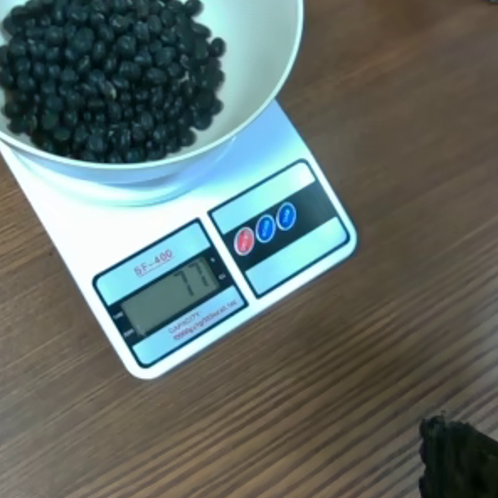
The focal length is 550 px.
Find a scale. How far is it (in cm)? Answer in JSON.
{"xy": [184, 264], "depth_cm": 29.5}
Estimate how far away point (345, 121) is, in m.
0.350
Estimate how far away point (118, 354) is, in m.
0.284
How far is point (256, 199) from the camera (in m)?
0.306
